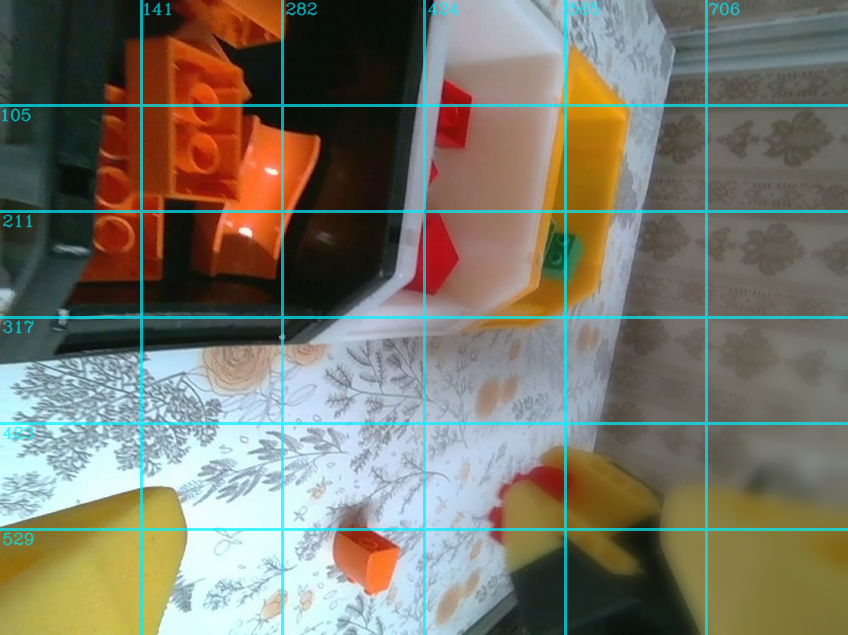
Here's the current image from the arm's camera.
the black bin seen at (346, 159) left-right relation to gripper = left
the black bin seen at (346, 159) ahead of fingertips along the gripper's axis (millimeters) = 160
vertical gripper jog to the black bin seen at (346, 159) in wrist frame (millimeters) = up: 37
